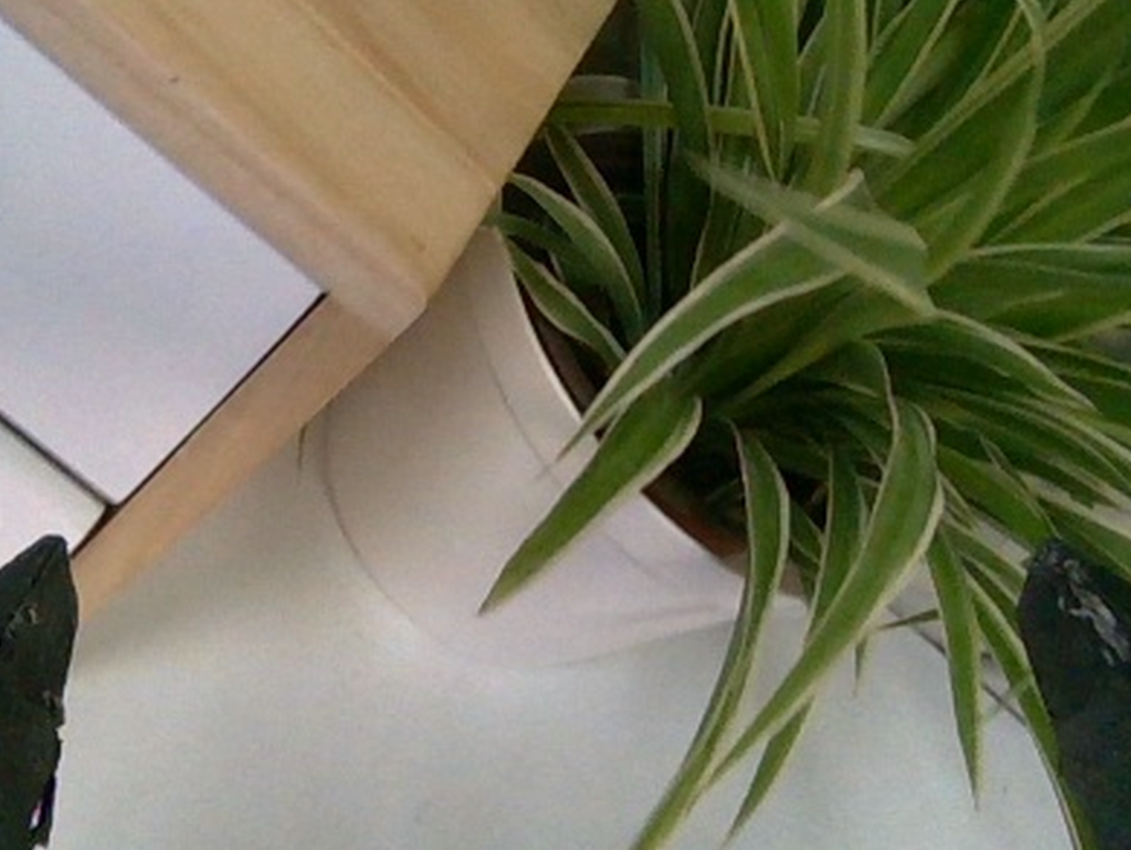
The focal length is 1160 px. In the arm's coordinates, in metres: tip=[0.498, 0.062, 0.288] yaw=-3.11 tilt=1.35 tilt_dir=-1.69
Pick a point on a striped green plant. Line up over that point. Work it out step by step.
Striped green plant: pixel (897, 178)
Spot straight below the gripper: (334, 703)
Offset right in the image ≈ 0.123 m
Offset up in the image ≈ 0.150 m
Image right, in the arm's axes = (cos(yaw), sin(yaw)) = (cos(-3.11), sin(-3.11)) = (-1.000, -0.032)
Image up, in the arm's axes = (-sin(yaw), cos(yaw)) = (0.032, -1.000)
Move = offset right × image right + offset up × image up = 0.123 × (-1.000, -0.032) + 0.150 × (0.032, -1.000) = (-0.118, -0.154) m
Target = tip + move = (0.498, 0.062) + (-0.118, -0.154) = (0.380, -0.092) m
Distance to move = √((-0.118)² + (-0.154)²) = 0.194 m
Lined up already (within 0.02 m)? 0.194 ≥ 0.02, so no
